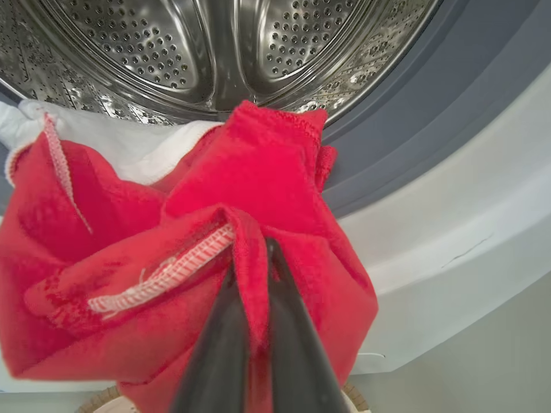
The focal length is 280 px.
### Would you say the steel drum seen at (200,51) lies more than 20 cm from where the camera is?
yes

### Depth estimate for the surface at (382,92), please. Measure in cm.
17.1 cm

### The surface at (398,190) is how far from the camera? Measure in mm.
169 mm

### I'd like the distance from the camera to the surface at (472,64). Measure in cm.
12.5 cm

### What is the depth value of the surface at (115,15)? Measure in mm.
360 mm

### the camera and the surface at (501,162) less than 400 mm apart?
yes

